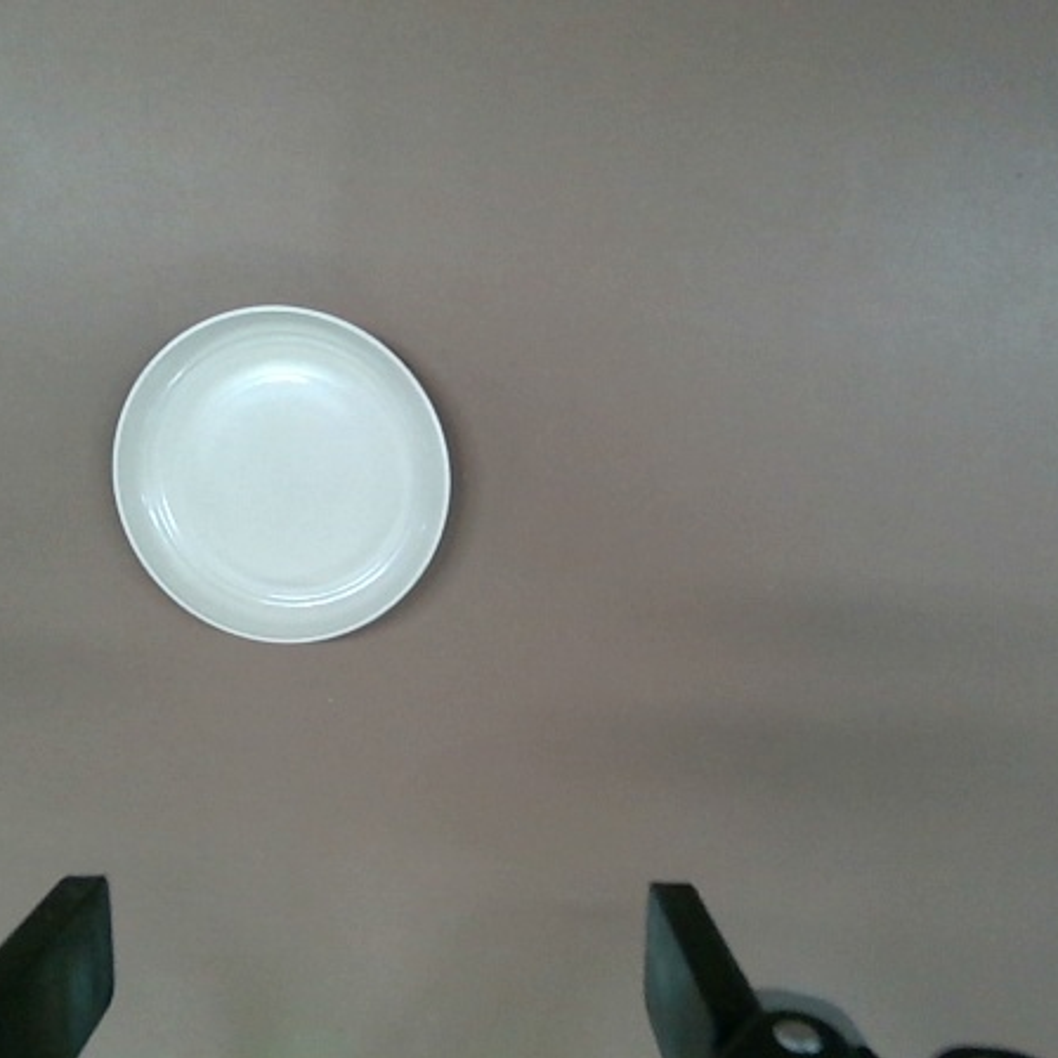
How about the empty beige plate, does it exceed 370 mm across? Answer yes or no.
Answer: No.
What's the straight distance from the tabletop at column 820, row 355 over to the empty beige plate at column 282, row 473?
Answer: 325 mm.
